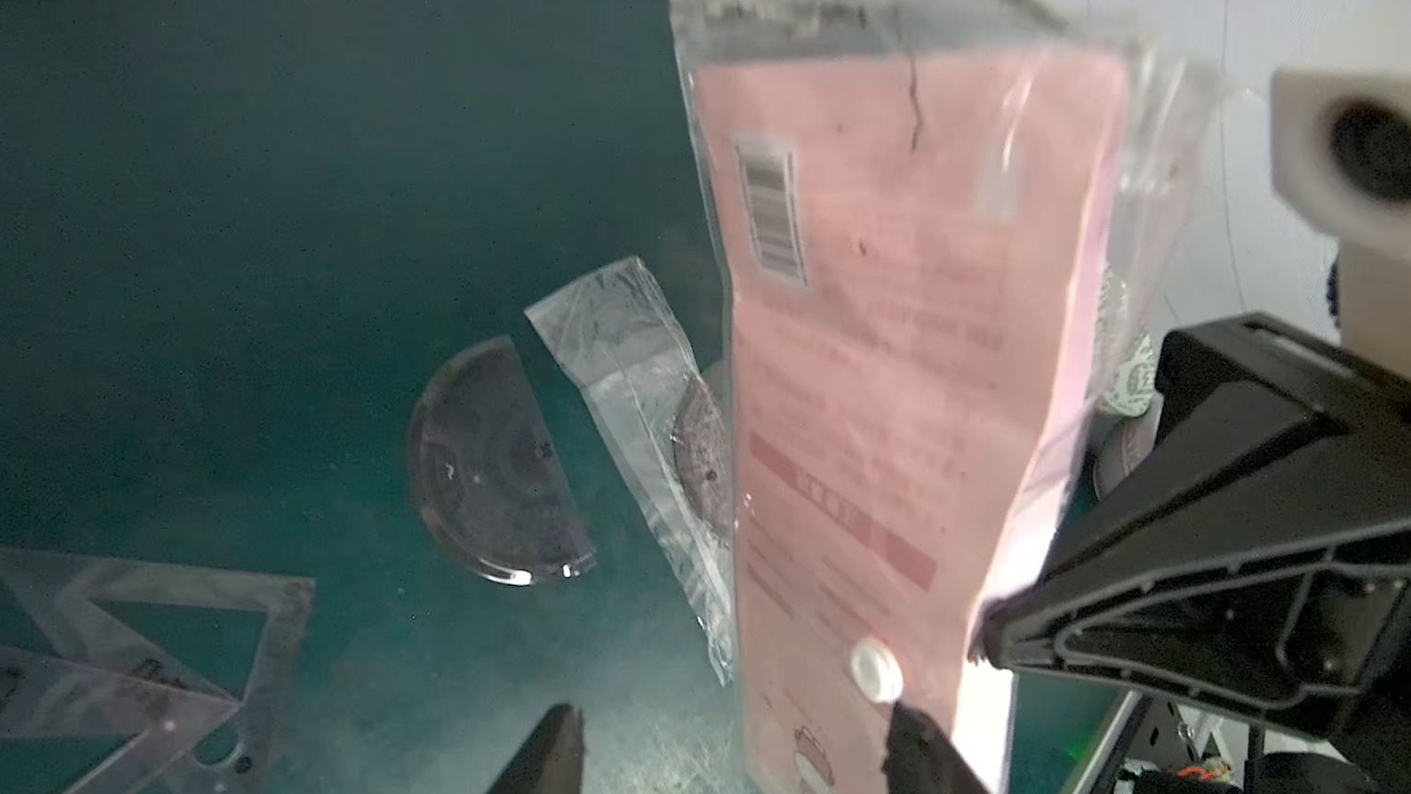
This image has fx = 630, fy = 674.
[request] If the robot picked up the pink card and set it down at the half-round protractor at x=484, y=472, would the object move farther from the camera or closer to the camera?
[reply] farther
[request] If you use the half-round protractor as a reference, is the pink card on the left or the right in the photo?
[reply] right
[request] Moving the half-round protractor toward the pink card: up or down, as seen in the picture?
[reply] up
